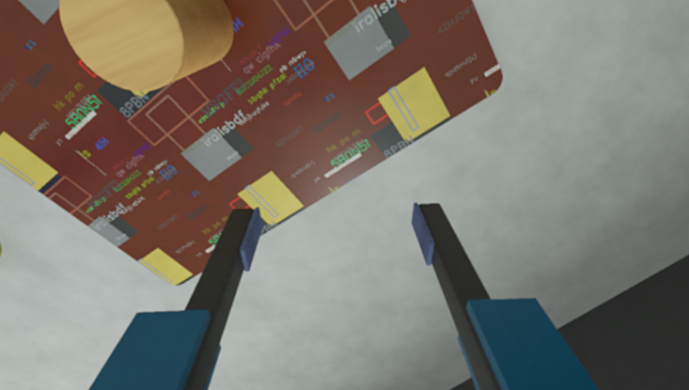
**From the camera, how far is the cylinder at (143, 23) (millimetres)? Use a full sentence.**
By my estimate, the cylinder at (143, 23) is 149 mm from the camera.

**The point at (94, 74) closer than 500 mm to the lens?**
yes

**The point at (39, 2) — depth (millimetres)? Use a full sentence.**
Relative to the camera, the point at (39, 2) sits at a depth of 218 mm.

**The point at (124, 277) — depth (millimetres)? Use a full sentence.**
The camera depth at the point at (124, 277) is 364 mm.

